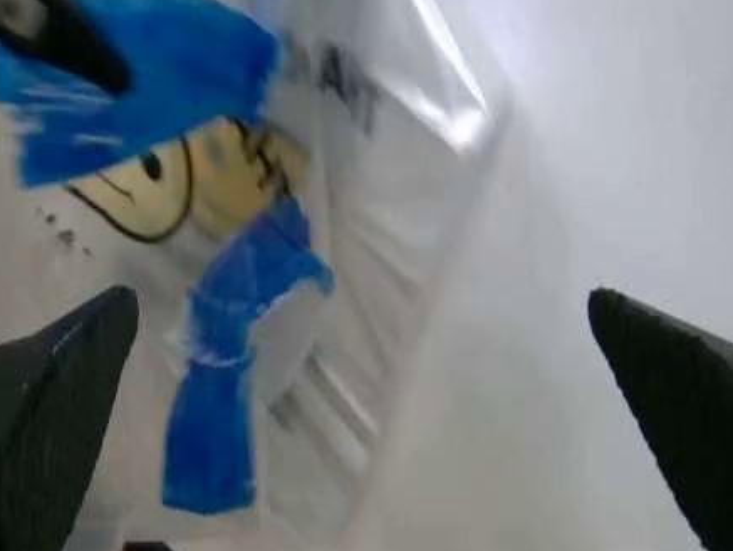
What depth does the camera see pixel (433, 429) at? about 16.4 in
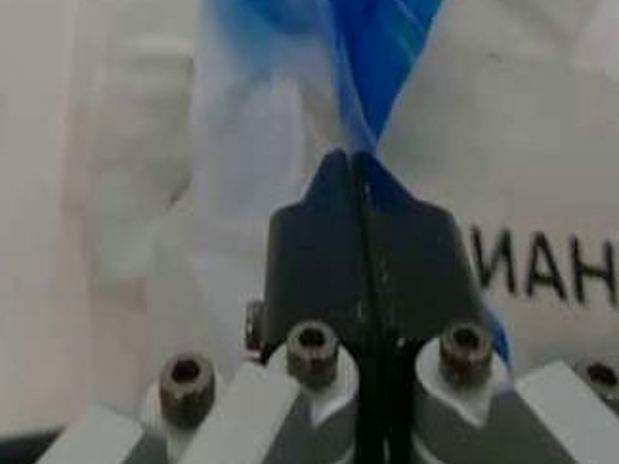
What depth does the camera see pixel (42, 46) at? about 13.2 in
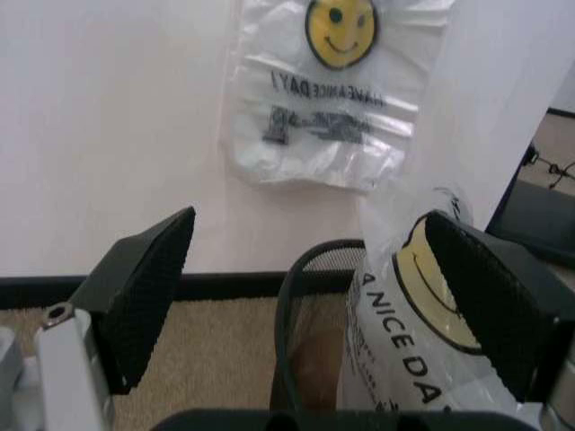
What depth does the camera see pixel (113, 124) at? about 16.3 in
